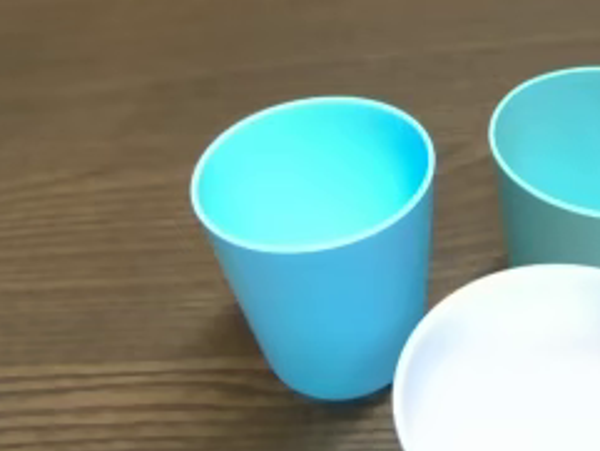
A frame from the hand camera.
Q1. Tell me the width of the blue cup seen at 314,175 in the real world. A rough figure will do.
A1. 6 centimeters

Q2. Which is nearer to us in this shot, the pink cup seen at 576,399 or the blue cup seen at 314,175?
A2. The pink cup

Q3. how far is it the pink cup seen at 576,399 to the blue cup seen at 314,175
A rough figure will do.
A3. 12 centimeters

